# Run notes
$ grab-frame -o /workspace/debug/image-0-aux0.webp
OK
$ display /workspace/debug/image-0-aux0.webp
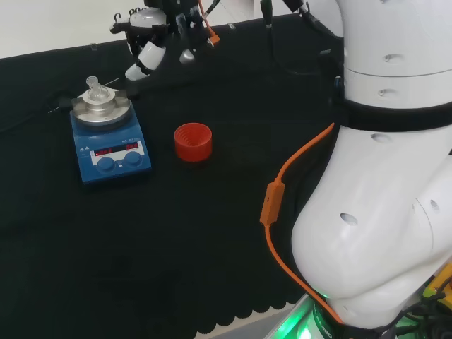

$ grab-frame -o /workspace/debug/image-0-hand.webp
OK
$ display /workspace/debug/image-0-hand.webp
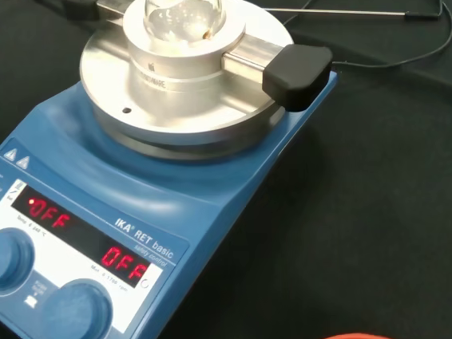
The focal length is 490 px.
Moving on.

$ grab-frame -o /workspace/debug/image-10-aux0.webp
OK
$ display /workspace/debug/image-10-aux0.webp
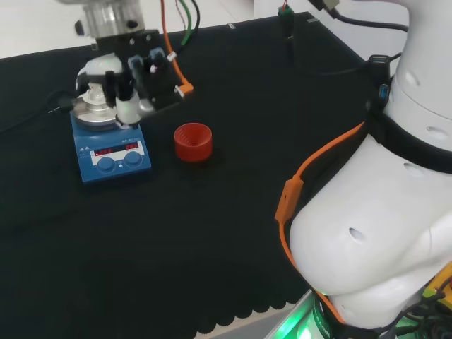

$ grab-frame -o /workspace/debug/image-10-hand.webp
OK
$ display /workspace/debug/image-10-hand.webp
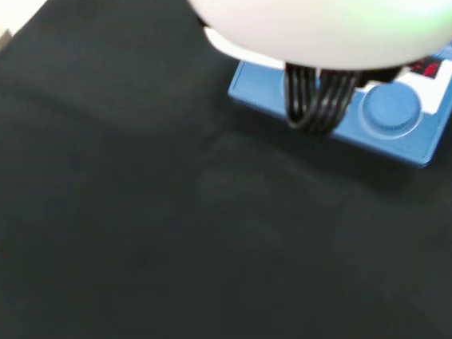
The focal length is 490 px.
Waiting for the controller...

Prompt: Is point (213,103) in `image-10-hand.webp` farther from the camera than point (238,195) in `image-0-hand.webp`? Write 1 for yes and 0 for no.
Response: 1

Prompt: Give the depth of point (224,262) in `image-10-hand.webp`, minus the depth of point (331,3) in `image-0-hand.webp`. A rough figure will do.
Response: -160 mm

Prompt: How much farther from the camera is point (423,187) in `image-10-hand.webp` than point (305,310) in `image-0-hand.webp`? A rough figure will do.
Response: 50 mm

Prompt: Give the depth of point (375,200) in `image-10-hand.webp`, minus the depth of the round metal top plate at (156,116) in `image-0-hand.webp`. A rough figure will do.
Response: 65 mm

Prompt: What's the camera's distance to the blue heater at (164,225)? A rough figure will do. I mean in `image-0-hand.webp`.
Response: about 287 mm

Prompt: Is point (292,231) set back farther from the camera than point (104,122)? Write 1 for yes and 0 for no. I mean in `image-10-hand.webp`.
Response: 0

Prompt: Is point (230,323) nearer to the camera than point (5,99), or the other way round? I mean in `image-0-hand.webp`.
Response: point (230,323)

